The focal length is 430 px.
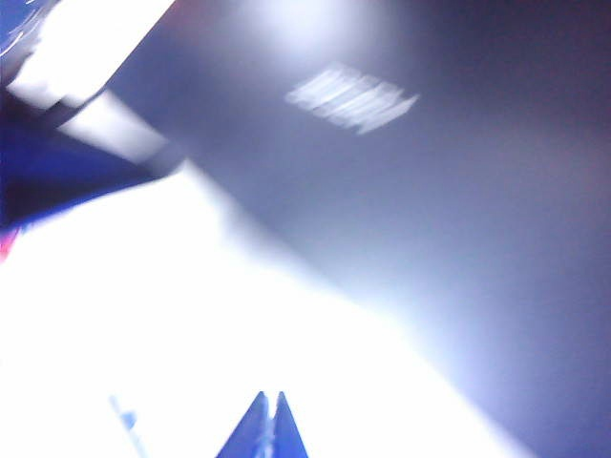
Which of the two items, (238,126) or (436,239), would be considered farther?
(238,126)

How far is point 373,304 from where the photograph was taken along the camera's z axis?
0.506ft

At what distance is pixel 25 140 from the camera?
19.1cm

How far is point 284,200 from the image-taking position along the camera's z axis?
0.629 feet

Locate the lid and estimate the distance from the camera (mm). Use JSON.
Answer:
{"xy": [430, 239], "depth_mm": 152}

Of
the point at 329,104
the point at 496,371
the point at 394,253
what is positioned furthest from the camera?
the point at 329,104

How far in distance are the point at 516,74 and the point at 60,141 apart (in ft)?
0.632

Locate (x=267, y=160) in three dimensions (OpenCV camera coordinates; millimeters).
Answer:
(-20, -32, 206)

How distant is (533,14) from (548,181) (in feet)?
0.231

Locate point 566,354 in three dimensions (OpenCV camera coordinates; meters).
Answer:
(0.071, 0.035, 0.121)

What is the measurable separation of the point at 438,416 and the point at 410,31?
155 millimetres

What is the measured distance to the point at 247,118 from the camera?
22.3 centimetres

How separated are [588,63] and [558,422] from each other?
0.115 meters

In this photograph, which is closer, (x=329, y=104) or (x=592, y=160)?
(x=592, y=160)

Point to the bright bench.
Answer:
(192,316)

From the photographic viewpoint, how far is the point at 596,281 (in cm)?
12.4

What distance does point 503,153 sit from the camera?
0.151m

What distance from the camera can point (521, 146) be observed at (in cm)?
14.9

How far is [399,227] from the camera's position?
0.159 meters
